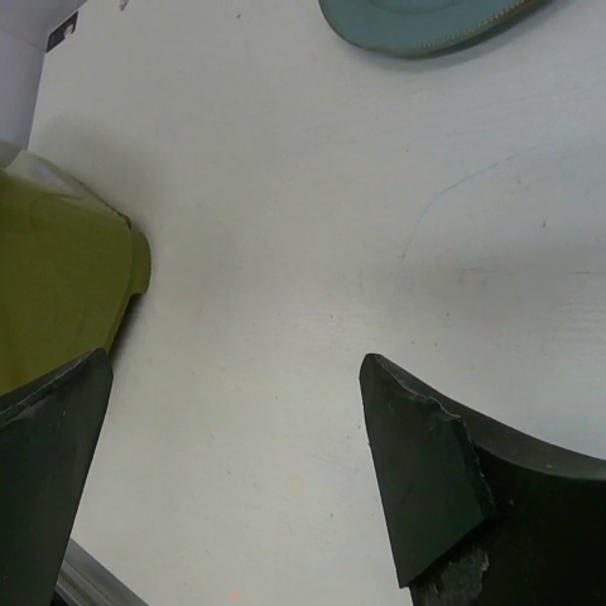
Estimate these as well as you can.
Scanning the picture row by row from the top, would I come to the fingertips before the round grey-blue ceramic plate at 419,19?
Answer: No.
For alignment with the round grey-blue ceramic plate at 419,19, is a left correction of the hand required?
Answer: No
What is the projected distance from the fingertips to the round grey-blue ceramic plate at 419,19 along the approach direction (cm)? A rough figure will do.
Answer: 25 cm.
